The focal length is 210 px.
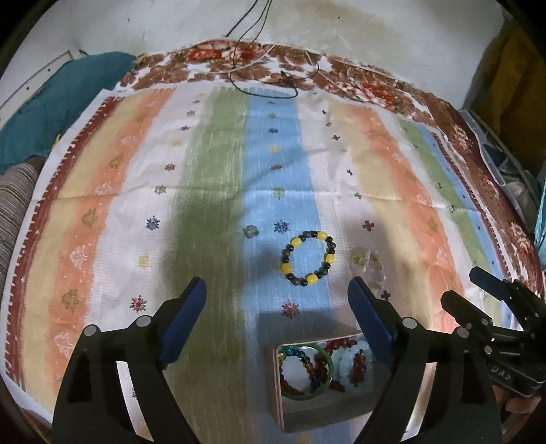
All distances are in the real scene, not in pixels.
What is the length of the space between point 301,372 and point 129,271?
24.6 cm

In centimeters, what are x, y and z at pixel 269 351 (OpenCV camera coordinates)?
(-0.8, 14.3, 20.8)

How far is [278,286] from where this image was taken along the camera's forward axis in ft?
0.829

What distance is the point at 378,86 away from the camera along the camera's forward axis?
64.3cm

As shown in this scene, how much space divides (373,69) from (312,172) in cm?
78.2

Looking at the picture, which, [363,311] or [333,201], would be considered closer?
[363,311]

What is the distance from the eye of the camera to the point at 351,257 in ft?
0.944

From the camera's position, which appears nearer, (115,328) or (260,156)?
(115,328)

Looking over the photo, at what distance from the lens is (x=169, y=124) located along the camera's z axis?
37.7 cm

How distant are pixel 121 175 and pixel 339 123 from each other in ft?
1.644

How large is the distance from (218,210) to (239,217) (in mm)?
32

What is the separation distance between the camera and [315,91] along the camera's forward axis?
1.796 feet

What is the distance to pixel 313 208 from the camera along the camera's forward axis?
0.320m

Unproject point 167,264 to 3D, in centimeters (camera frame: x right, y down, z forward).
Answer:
(-14.0, 4.9, 23.8)

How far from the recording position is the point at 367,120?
1.719 feet

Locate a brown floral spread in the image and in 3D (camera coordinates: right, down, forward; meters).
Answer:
(341,71), at (0.250, -0.595, 0.625)

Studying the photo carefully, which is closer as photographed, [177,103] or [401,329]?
[401,329]

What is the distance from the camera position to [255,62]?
58.8 centimetres
